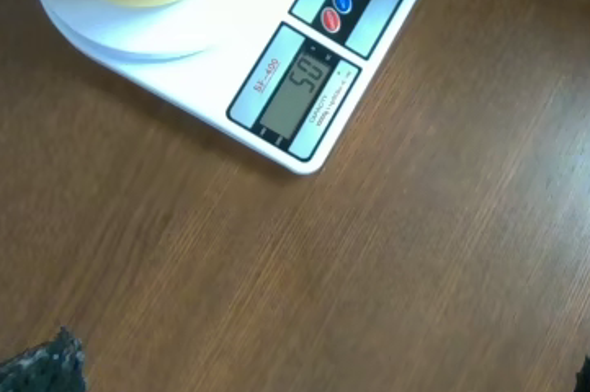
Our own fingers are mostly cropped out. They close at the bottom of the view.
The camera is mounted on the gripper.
1. I need to point straight at the scale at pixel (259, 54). How much left/right, how much up/down, in centimeters?
4.6 cm to the left, 0.6 cm up
2. Robot, how far forward along the gripper's axis is the scale from your fingertips, in centimeters?
about 24.3 cm
